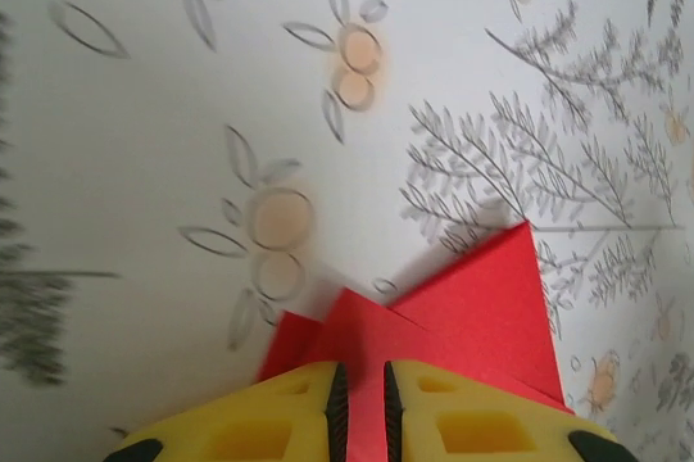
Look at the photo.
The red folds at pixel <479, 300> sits 4 centimeters from the gripper's fingertips.
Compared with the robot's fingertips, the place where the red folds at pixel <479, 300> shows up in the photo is higher.
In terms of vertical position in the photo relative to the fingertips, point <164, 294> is further up.
